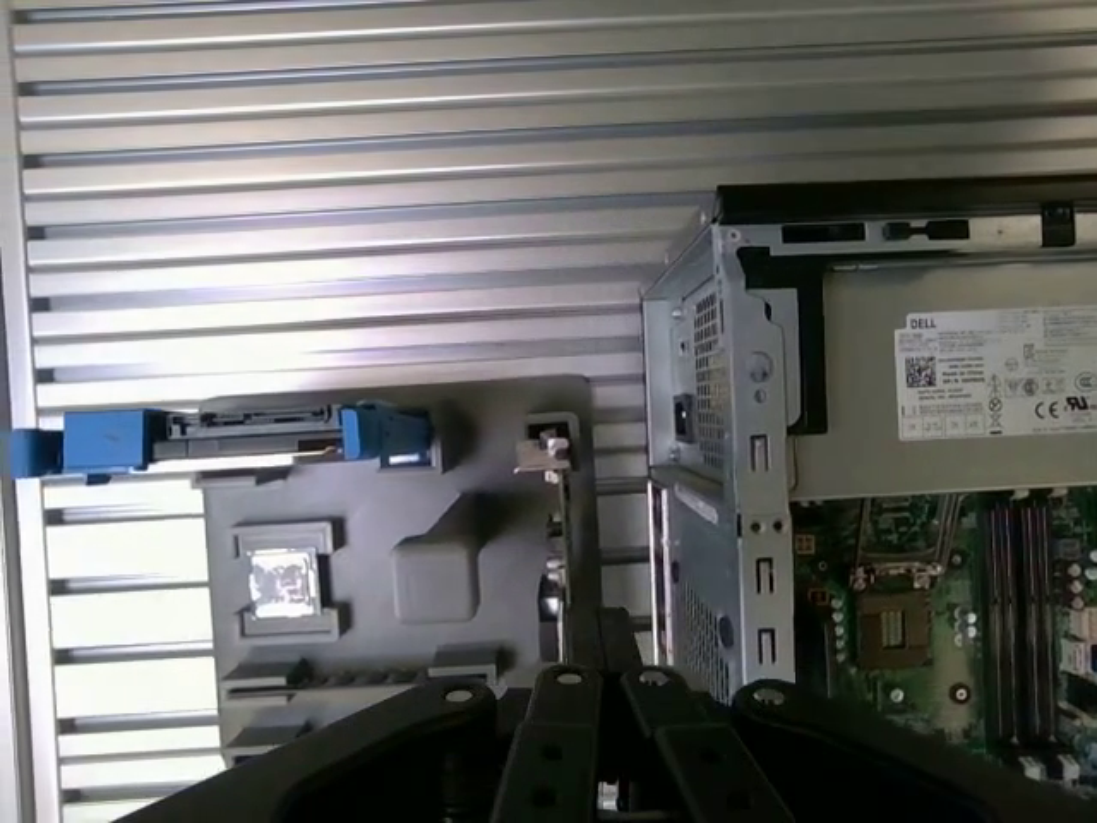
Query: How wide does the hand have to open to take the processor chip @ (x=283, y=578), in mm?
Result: I'd estimate 36 mm.
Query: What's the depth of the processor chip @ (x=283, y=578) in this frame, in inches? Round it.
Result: That's 14 in.
